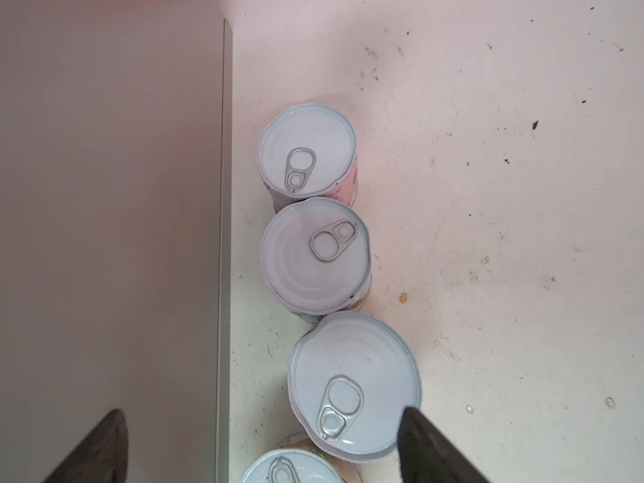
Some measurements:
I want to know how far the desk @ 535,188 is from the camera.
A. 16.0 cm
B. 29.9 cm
B.
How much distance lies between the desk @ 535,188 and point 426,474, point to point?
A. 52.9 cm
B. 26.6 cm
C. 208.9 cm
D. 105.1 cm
B.
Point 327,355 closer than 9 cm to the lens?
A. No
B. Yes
A.
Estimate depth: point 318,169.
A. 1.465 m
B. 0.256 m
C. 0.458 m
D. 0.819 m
B.
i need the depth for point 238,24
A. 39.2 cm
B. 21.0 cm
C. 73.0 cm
A.
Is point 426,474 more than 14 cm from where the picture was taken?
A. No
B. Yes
A.
